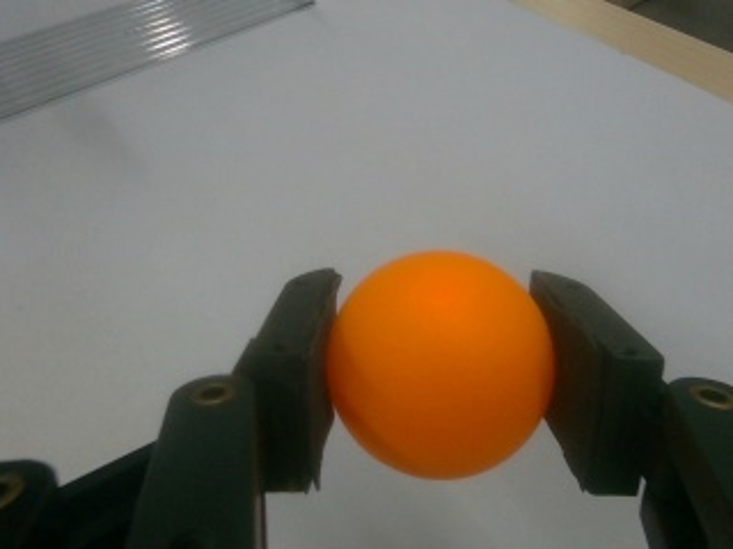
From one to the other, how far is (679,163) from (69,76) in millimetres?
360

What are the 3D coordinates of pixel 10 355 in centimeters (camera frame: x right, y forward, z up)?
(-14.0, 20.1, -3.2)

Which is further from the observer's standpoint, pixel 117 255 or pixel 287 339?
pixel 117 255

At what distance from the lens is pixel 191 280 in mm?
220

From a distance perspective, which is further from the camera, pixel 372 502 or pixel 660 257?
pixel 660 257

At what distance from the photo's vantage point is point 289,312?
86 mm

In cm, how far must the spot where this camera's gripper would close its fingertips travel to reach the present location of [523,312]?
3.6

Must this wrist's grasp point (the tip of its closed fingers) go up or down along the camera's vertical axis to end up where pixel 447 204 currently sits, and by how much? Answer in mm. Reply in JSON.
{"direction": "up", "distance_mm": 40}

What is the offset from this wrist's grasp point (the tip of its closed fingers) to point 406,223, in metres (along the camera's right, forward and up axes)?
(0.006, 0.123, 0.031)

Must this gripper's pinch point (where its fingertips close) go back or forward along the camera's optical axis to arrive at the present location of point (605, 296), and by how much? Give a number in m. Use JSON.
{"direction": "forward", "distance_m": 0.093}

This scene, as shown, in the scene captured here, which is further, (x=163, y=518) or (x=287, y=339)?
(x=287, y=339)

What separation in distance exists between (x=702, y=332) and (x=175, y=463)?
20.6 centimetres

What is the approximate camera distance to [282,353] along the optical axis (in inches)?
2.86

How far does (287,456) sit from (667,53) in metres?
0.41

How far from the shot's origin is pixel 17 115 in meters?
0.30

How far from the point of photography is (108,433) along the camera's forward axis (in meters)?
0.18

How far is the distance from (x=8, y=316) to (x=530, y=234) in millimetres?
228

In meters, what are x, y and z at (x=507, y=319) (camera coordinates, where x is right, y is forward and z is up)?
(0.021, 0.074, -0.007)

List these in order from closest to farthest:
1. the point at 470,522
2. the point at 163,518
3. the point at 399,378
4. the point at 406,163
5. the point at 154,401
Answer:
1. the point at 163,518
2. the point at 399,378
3. the point at 470,522
4. the point at 154,401
5. the point at 406,163

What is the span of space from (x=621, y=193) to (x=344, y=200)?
0.14 metres

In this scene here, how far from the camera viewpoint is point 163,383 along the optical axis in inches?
7.52

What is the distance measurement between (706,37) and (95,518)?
201.3cm

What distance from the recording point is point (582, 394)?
7.2 centimetres

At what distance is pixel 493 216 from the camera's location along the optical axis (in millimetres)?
235

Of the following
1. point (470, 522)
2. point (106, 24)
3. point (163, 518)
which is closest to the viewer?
point (163, 518)

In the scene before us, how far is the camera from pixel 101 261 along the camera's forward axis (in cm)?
22.8

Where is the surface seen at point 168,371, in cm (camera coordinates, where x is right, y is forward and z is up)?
(-7.6, 19.4, -3.7)
